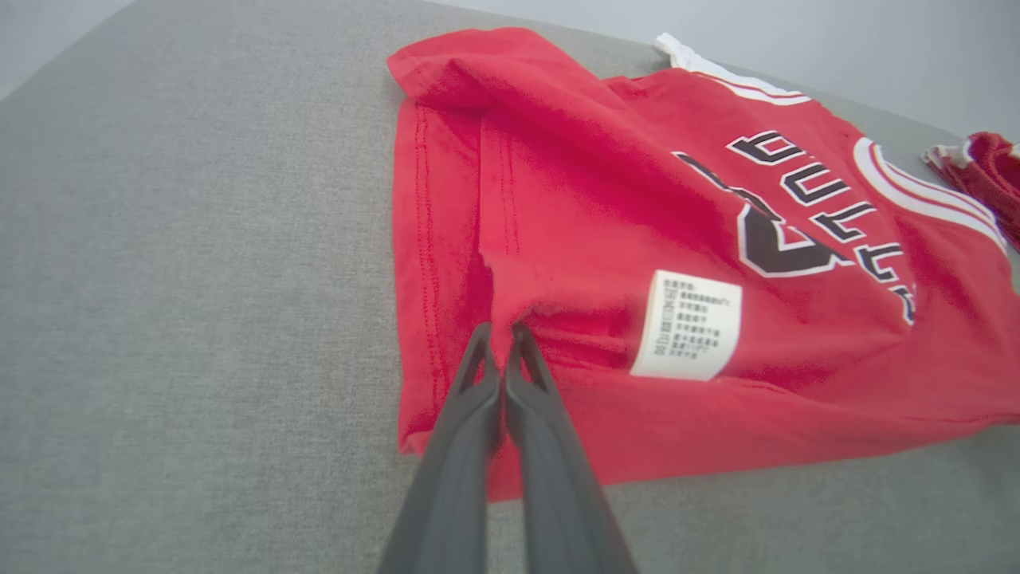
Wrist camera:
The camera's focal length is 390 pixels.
How much is the width of the white care label near (689, 325)? Tell me briefly.
Around 2.7cm across.
How far into the scene is the white care label near (689, 325), counting from the camera? Tell me briefly.
10.5cm, roughly.
